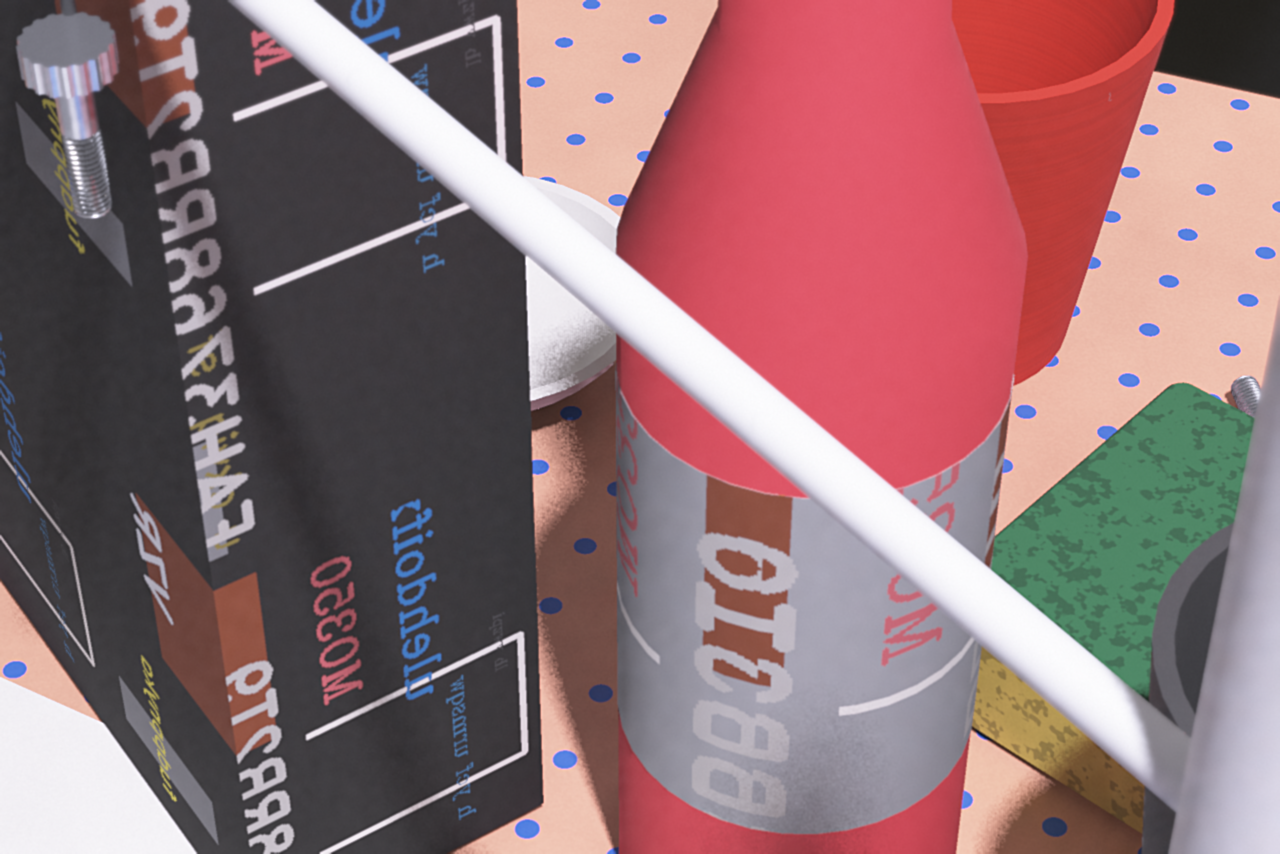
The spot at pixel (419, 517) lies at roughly 45 centimetres from the camera.
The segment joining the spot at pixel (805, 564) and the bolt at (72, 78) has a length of 13 centimetres.
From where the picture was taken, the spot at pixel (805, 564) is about 42 centimetres away.
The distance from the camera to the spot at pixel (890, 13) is 37 centimetres.
